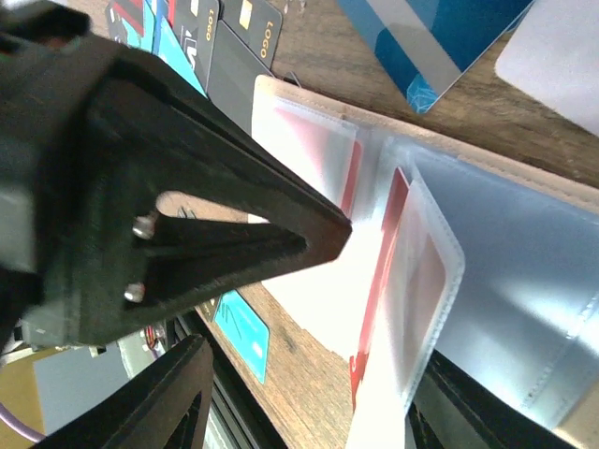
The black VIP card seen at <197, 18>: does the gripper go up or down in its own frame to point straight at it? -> In the end effector's frame, the vertical direction toward the black VIP card seen at <197, 18> is up.
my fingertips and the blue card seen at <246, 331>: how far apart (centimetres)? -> About 16.3 centimetres.
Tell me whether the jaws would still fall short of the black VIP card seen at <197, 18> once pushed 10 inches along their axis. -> nope
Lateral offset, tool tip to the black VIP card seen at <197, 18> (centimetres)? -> Roughly 5.9 centimetres to the left for the black VIP card seen at <197, 18>.
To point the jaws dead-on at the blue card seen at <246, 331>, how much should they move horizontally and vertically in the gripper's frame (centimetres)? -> The alignment correction needed for the blue card seen at <246, 331> in the end effector's frame is 3.8 centimetres to the left and 10.0 centimetres down.
